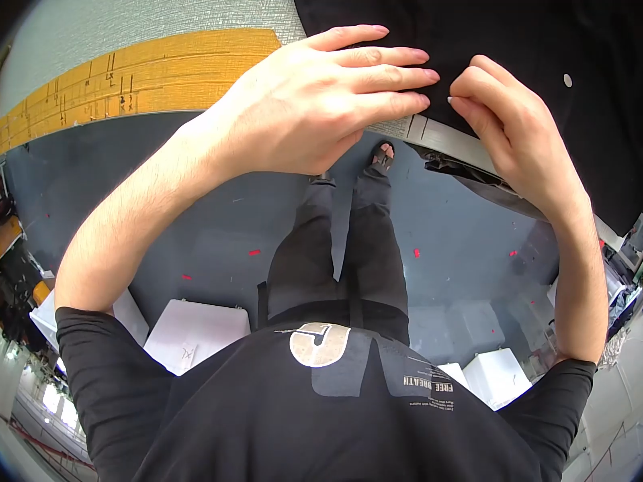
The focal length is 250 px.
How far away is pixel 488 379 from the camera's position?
1.757 meters

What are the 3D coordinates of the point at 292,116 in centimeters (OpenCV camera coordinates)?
(-1.6, -6.7, 12.0)

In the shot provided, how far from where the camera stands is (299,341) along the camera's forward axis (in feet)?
0.770

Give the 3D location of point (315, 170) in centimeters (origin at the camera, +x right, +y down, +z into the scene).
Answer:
(-0.4, -4.7, 16.0)

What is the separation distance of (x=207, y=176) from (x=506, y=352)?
9.714ft

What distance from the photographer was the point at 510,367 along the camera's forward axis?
1730 mm

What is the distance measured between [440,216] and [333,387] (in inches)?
50.42

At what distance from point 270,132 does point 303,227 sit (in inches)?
21.32

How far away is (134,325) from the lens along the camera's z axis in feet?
4.491

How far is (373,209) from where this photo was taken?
735mm

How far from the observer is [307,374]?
0.201 meters

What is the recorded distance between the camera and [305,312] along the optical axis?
0.444 meters

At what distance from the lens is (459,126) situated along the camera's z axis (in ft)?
0.514

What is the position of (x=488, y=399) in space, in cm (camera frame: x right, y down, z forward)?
(165.0, 154.8, 164.1)

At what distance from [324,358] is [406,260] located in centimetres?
128.4

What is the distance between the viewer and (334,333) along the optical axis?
0.247m
